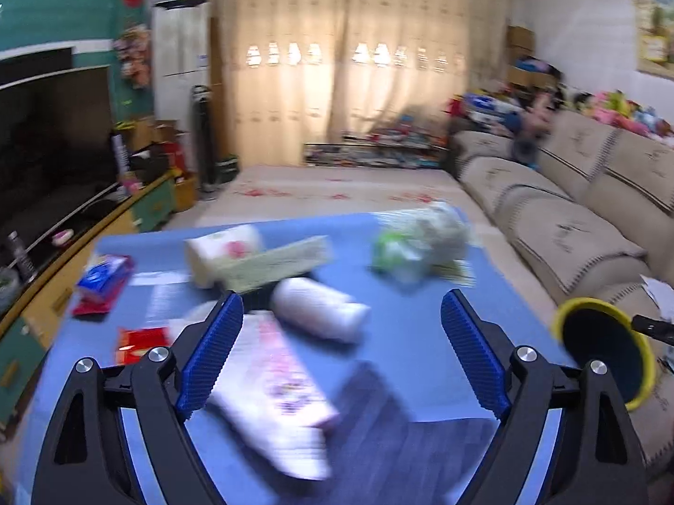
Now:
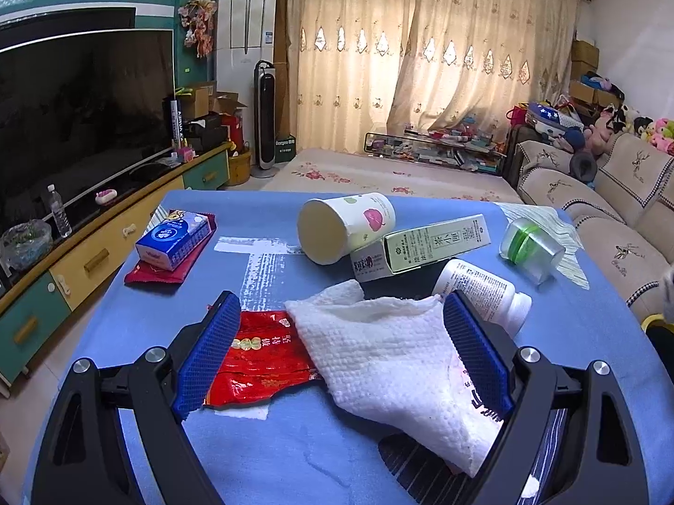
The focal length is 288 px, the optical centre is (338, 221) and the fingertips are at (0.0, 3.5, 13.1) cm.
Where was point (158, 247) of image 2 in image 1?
[91, 287]
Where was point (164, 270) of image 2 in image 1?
[99, 303]
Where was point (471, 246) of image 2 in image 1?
[311, 265]
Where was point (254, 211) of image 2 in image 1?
[162, 249]
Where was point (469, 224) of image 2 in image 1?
[307, 247]
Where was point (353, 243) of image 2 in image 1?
[221, 270]
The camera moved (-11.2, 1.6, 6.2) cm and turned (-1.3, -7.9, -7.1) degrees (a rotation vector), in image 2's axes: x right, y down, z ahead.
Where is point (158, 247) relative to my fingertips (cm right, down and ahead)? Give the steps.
Match in image 1: (91, 287)
Lens distortion: too large to triangulate
Depth ~ 24.2 cm
Right of the camera ~ -17.7 cm
Down from the camera ~ 2.6 cm
Offset = (right, down, depth) - fingertips = (-17.7, 2.6, 24.2) - (0.0, 3.5, 13.1) = (-17.7, -0.9, 11.1) cm
Would closing now pinch that exact spot? no
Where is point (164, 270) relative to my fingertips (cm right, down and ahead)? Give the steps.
Match in image 1: (99, 303)
Lens distortion: too large to triangulate
Depth ~ 24.9 cm
Right of the camera ~ -17.5 cm
Down from the camera ~ 5.0 cm
Offset = (right, down, depth) - fingertips = (-17.5, 5.0, 24.9) - (0.0, 3.5, 13.1) = (-17.5, 1.5, 11.8) cm
Would closing now pinch that exact spot? no
